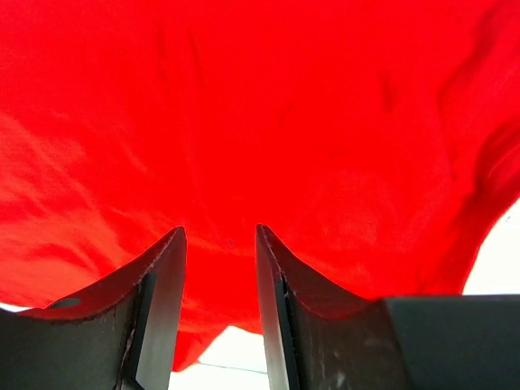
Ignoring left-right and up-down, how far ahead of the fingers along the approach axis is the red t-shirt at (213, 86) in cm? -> 7.5
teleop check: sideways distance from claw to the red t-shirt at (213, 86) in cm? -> 0.4 left
